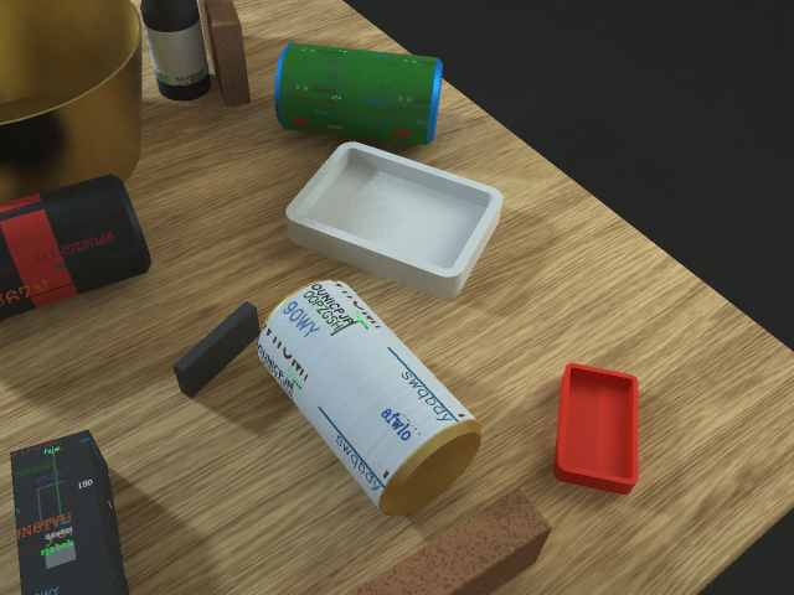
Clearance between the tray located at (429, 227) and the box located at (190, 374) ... 7.8 centimeters
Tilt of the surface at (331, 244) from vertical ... 0 deg
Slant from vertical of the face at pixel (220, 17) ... 90 deg
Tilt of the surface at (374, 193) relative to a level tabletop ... 0 deg
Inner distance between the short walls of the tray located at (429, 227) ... 11.6 centimeters
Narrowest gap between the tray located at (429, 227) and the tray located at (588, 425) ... 8.9 centimeters
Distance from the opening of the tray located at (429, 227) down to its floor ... 1.4 centimeters
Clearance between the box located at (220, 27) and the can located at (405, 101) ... 3.4 centimeters
